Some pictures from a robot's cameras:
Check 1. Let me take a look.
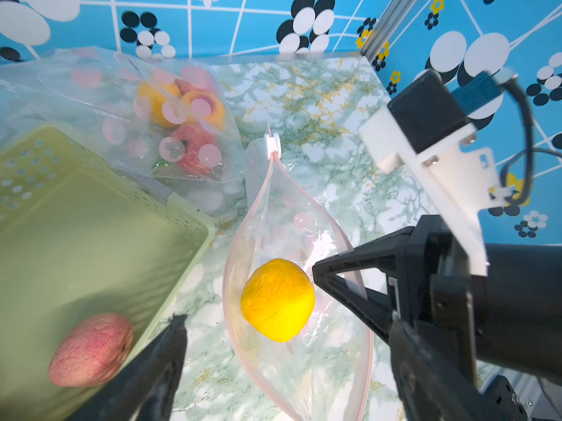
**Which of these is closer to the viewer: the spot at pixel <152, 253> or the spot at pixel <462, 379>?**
The spot at pixel <462, 379> sits closer.

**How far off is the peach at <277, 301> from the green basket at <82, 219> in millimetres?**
My estimate is 277 mm.

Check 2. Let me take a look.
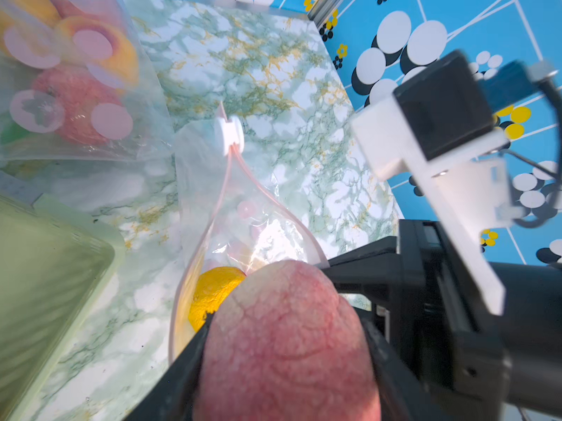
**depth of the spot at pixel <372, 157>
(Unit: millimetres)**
96 mm from the camera.

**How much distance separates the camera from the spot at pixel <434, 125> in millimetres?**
85 mm.

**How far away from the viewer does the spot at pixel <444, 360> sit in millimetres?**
The spot at pixel <444, 360> sits about 95 mm away.

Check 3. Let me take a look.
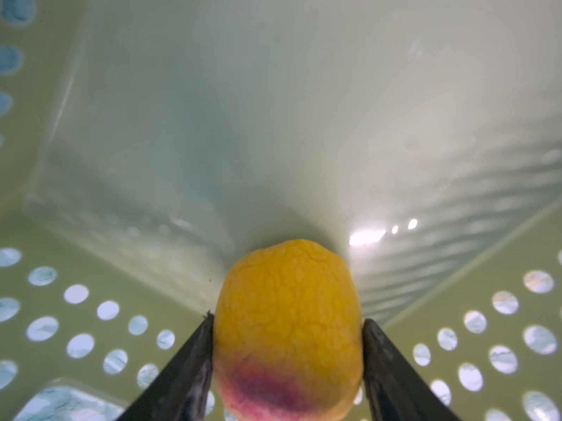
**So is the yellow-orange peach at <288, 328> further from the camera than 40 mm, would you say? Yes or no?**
yes

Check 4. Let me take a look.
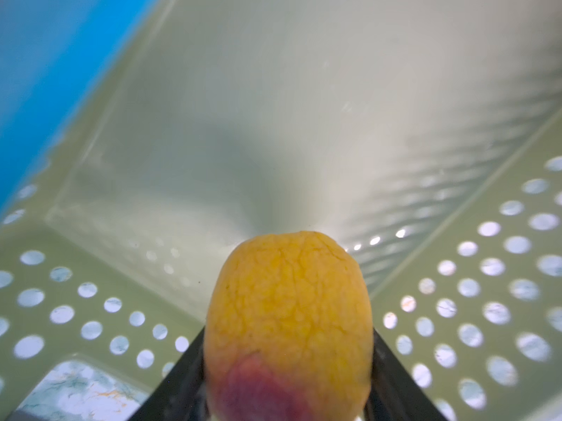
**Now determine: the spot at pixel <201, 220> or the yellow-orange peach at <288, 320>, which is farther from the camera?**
The spot at pixel <201, 220>.

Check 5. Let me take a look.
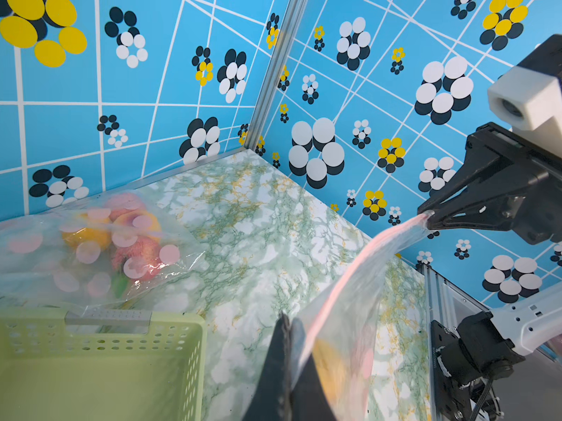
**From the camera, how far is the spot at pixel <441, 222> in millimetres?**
About 218 mm from the camera.

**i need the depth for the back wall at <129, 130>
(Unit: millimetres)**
The back wall at <129, 130> sits about 482 mm away.

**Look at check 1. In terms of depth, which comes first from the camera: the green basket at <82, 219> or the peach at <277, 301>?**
The peach, it seems.

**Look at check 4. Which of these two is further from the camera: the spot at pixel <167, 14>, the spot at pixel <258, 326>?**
The spot at pixel <167, 14>, it's more distant.

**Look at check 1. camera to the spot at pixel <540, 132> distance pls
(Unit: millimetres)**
Somewhere near 448 mm.

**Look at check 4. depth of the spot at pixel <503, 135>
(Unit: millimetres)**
Close to 127 mm.

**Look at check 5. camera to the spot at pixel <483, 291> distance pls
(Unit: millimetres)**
That's 738 mm.

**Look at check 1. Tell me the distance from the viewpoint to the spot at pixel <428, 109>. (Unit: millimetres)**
107 mm.

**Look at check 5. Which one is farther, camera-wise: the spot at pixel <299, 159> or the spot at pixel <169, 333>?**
The spot at pixel <299, 159>, it's more distant.

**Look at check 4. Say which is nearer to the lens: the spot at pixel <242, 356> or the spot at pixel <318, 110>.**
That's the spot at pixel <242, 356>.

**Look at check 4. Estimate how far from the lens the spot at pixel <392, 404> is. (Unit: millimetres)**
That's 66 mm.

